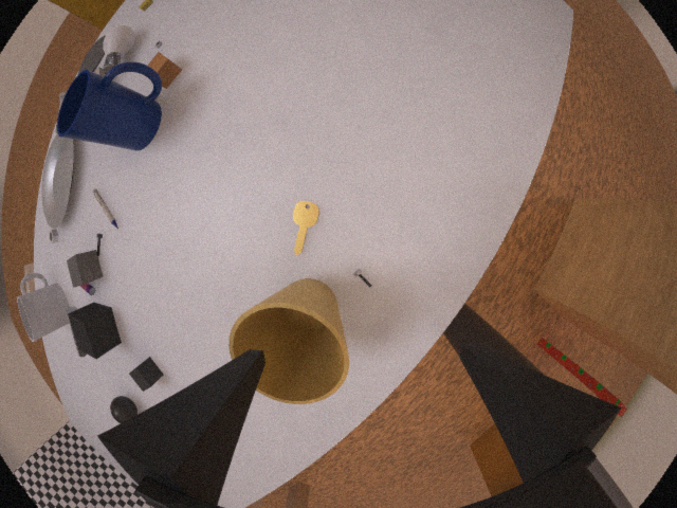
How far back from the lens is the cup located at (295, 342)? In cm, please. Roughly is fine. approximately 20 cm
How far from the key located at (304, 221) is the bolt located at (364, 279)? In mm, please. approximately 73 mm
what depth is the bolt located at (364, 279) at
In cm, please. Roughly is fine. approximately 21 cm
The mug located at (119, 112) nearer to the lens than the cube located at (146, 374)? yes
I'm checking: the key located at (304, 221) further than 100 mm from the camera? yes
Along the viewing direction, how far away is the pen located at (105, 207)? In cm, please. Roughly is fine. approximately 21 cm
